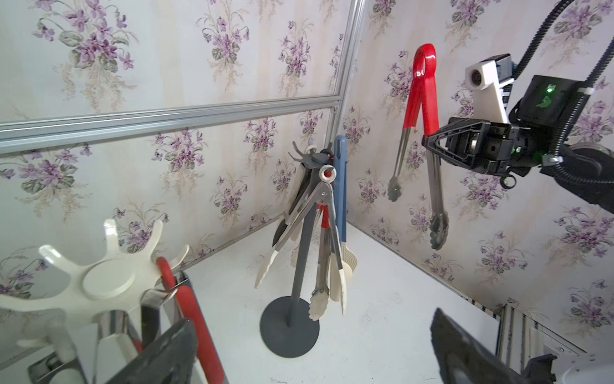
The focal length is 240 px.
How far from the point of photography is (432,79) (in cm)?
31.5

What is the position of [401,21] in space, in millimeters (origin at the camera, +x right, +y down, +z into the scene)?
(283, -476, 706)

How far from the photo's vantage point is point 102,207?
489 millimetres

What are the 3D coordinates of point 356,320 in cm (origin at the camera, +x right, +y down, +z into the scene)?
(12.7, 30.6, 60.4)

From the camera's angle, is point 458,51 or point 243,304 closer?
point 243,304

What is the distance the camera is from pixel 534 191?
61.0 cm

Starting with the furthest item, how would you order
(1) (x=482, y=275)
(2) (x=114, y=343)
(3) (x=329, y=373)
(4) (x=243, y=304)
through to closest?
(1) (x=482, y=275) > (4) (x=243, y=304) > (3) (x=329, y=373) > (2) (x=114, y=343)

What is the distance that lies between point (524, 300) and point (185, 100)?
1045 mm

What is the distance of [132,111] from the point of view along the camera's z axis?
1.440 feet

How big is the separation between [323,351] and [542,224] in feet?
2.13

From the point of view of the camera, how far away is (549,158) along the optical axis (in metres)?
0.32

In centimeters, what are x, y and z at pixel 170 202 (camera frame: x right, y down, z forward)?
(-32.7, 2.4, 59.3)

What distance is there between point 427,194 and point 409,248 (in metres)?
0.21

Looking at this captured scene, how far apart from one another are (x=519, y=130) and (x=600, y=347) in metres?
0.73

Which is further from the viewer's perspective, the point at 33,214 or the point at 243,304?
the point at 243,304

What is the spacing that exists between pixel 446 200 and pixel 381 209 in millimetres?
231

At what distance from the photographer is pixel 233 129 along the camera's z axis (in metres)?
0.64

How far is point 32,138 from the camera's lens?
349 millimetres

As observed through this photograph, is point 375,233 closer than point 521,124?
No

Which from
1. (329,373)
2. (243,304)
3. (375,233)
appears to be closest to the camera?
(329,373)

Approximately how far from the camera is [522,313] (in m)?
0.70

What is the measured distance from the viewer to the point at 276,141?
2.562ft

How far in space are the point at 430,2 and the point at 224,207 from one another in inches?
31.26
